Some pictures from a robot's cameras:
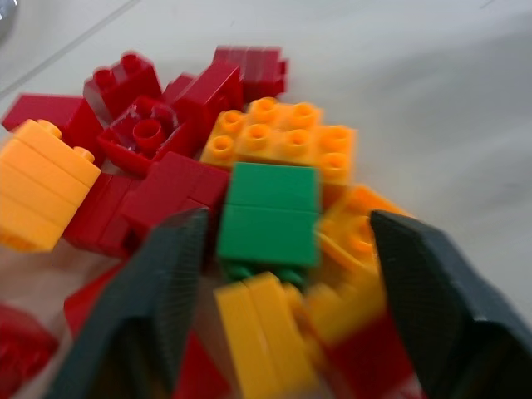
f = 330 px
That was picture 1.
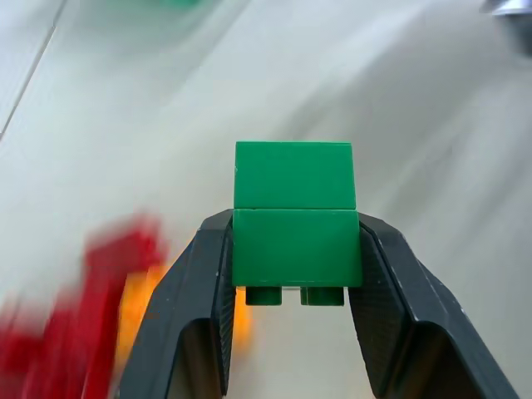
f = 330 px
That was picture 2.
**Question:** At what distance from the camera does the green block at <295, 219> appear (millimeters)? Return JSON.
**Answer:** {"result_mm": 83}

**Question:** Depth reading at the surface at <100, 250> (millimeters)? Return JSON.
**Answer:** {"result_mm": 201}

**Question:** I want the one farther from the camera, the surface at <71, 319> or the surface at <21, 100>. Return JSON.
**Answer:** {"result": "surface at <21, 100>"}

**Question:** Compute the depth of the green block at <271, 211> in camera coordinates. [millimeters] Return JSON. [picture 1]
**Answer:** {"result_mm": 116}

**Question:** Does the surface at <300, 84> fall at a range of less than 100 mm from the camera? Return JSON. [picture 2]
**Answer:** {"result": false}

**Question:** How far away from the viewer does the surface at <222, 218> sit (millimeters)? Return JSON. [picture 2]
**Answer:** {"result_mm": 86}

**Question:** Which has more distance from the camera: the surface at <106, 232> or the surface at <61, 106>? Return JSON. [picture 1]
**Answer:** {"result": "surface at <61, 106>"}

